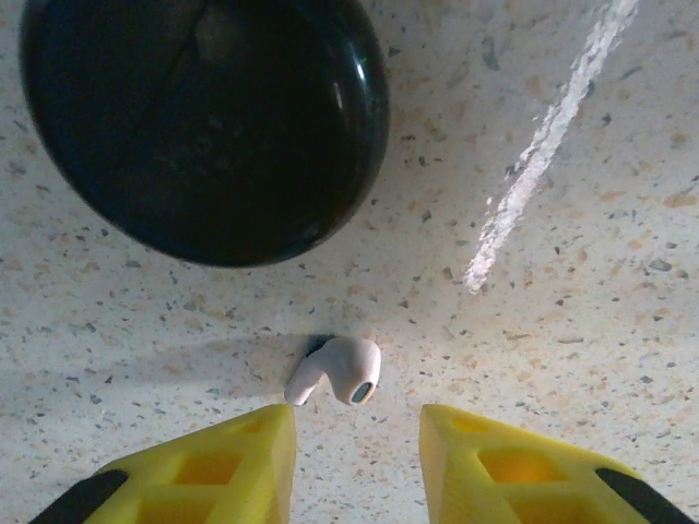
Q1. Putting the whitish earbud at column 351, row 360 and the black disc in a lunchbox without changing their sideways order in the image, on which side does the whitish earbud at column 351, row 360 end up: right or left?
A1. Right.

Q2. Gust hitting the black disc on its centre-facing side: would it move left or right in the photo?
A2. Left.

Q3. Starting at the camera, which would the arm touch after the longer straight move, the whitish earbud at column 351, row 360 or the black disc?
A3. The whitish earbud.

